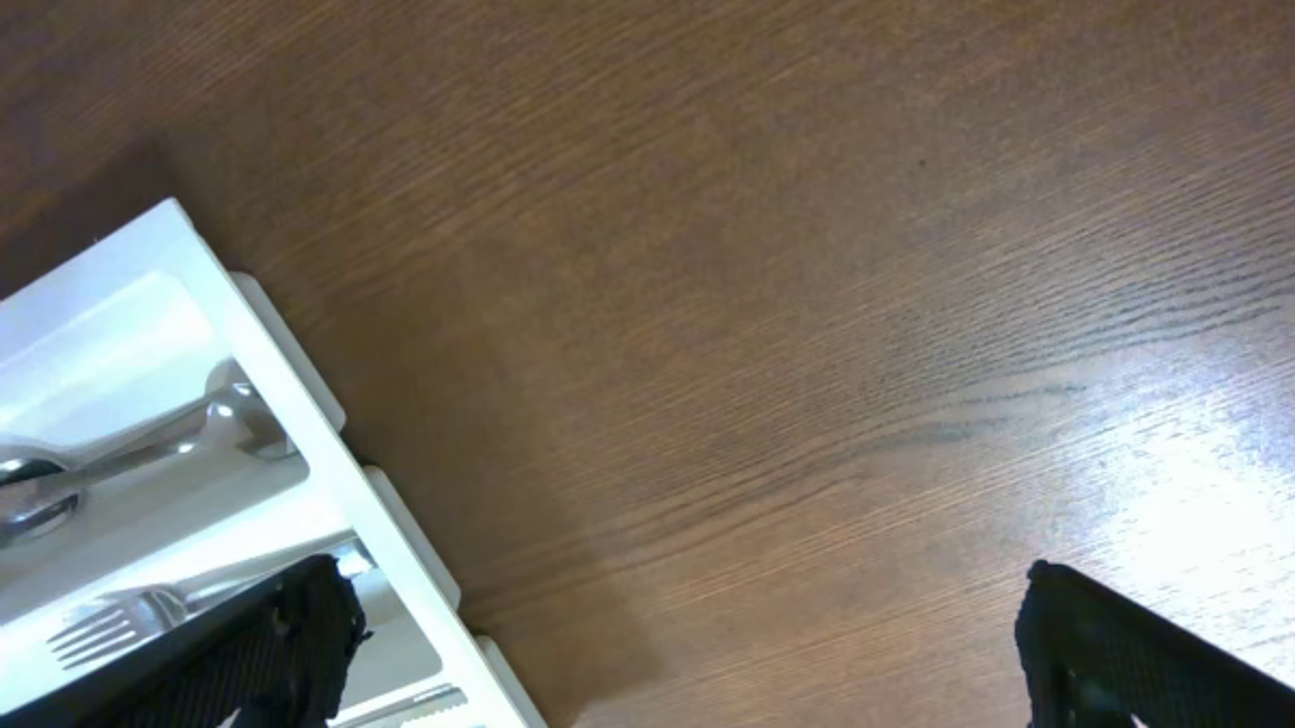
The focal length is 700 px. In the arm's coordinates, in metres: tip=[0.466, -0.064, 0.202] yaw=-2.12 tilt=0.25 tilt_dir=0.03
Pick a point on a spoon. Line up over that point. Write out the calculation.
Spoon: at (227, 423)
Where the gripper would land: (754, 312)
Error right in the image ≈ -0.260 m
Error up in the image ≈ -0.064 m
Image right, in the arm's axes = (cos(yaw), sin(yaw)) = (cos(-2.12), sin(-2.12)) = (-0.522, -0.853)
Image up, in the arm's axes = (-sin(yaw), cos(yaw)) = (0.853, -0.522)
Move = error right × image right + error up × image up = -0.260 × (-0.522, -0.853) + (-0.064) × (0.853, -0.522) = (0.081, 0.255) m
Target = tip + move = (0.466, -0.064) + (0.081, 0.255) = (0.547, 0.191) m
Distance to move = √(0.081² + 0.255²) = 0.268 m
Lined up already (within 0.02 m)? 0.268 ≥ 0.02, so no
